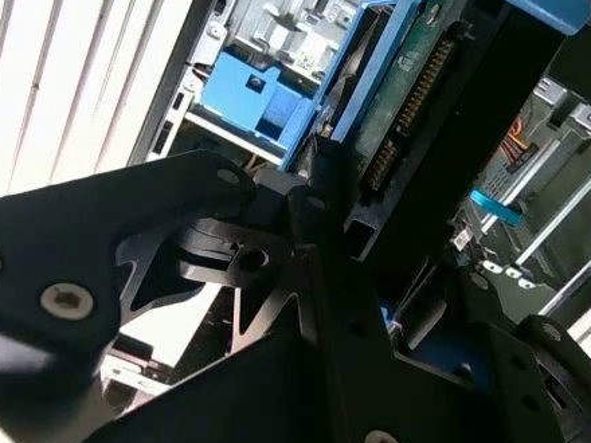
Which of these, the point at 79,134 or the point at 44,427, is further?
the point at 79,134

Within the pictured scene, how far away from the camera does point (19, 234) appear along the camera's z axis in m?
0.077

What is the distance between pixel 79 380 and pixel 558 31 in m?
0.104

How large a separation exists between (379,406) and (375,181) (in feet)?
0.212

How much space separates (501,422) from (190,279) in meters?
0.062

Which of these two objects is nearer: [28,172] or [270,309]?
[270,309]

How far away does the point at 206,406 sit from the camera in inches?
2.71

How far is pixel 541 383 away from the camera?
0.088m

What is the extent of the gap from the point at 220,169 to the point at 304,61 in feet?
0.800

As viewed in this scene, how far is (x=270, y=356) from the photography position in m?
0.080

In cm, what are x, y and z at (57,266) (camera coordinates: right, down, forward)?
(-3.2, 0.6, 7.5)

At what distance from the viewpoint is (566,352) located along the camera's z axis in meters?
0.109

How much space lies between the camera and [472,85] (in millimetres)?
107

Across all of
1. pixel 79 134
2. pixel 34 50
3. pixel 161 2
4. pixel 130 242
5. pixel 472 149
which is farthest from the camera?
pixel 79 134

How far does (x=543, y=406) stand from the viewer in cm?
8.3

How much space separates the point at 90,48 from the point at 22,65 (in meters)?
0.072

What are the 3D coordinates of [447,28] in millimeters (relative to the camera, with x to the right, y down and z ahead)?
(33, -41, 111)

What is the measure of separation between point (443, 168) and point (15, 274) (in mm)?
83

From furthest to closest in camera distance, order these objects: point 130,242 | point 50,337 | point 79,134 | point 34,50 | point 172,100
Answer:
point 79,134
point 34,50
point 172,100
point 130,242
point 50,337

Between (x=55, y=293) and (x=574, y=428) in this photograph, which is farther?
(x=574, y=428)

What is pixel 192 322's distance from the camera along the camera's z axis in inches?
18.20

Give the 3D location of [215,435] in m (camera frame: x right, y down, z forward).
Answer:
(-0.010, 0.026, 0.066)

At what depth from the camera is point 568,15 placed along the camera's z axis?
98mm
